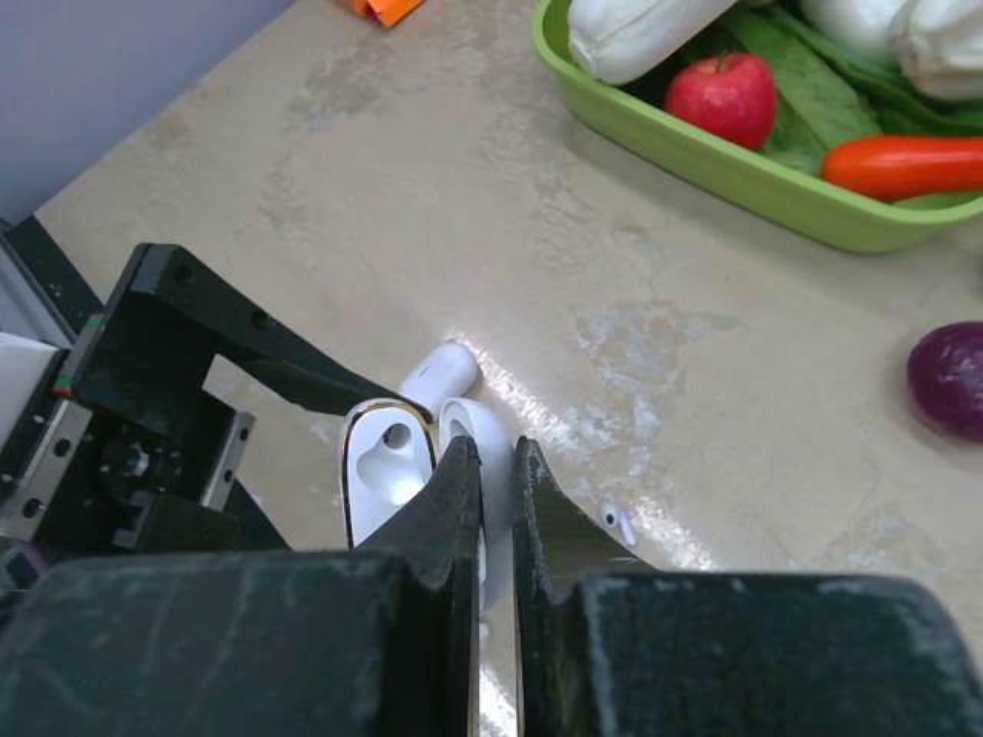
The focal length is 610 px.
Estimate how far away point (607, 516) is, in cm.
39.1
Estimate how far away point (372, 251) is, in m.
0.505
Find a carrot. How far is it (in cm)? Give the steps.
Pixel: (882, 168)
Edges: (902, 135), (902, 198)
Size in pixels = 198 - 135 = 63 px
True size ≈ 3.8 cm
Distance from the camera = focal length · true size / size in pixels = 610 · 3.8 / 63 = 36.8 cm
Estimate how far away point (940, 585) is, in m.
0.352
